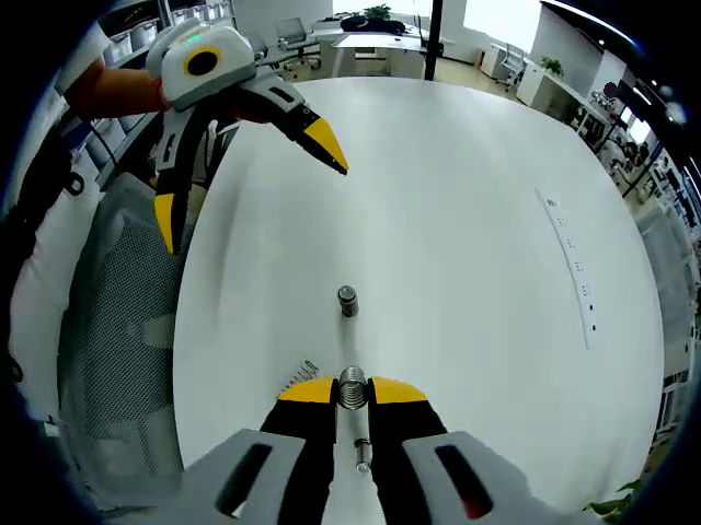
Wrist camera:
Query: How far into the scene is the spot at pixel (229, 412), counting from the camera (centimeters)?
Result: 18.6
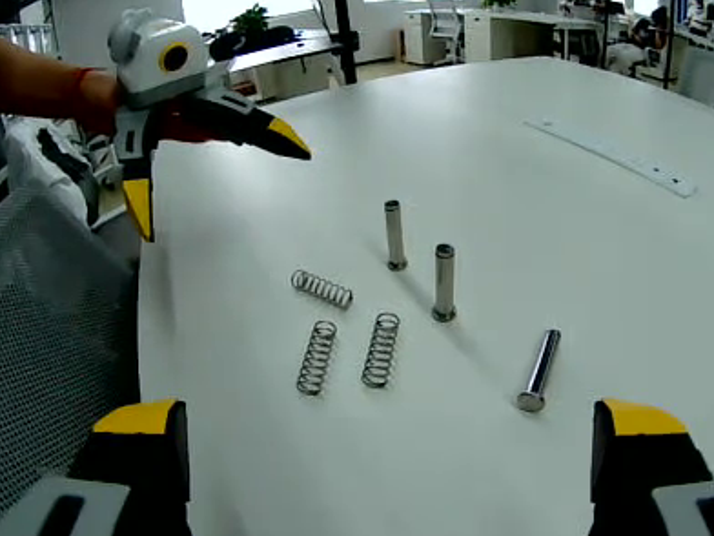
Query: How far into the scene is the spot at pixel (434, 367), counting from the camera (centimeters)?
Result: 23.5
